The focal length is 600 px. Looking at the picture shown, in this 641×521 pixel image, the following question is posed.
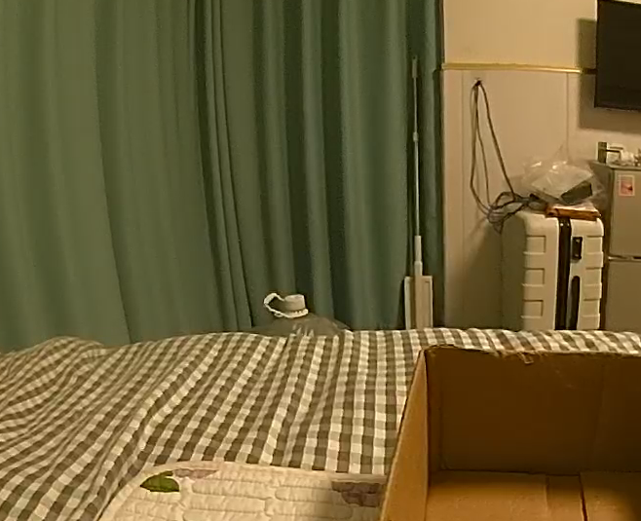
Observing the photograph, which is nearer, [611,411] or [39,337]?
[611,411]

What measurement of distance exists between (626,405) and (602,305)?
1525mm

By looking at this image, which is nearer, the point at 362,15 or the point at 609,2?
the point at 609,2

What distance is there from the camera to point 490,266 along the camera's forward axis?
214.0 centimetres

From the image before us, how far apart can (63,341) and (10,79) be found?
2.438ft

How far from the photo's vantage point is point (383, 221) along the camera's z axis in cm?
224.0

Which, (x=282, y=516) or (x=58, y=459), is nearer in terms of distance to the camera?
(x=282, y=516)

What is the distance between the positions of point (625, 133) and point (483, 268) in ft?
2.400

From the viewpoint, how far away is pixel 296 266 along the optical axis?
7.644ft

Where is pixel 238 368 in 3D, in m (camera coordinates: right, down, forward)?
(-0.082, 0.103, 0.580)

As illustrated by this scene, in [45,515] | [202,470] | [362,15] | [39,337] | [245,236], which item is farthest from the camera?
[245,236]

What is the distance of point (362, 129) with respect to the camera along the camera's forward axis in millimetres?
2190

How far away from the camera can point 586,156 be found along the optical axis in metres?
1.981

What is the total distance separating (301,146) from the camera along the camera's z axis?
2223 mm

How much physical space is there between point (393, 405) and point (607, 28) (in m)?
1.890

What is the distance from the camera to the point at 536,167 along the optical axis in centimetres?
188.5

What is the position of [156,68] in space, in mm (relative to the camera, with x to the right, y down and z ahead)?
(-541, -627, 1823)

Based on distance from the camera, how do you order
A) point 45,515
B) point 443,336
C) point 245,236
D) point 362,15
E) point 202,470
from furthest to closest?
point 245,236, point 362,15, point 443,336, point 202,470, point 45,515

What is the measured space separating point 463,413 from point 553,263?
144.3 centimetres

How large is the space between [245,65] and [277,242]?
697 mm

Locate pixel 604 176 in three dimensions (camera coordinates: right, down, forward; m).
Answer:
(0.864, -0.292, 1.720)

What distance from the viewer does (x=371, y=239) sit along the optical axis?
2.256 m

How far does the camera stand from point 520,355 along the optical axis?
1.196ft
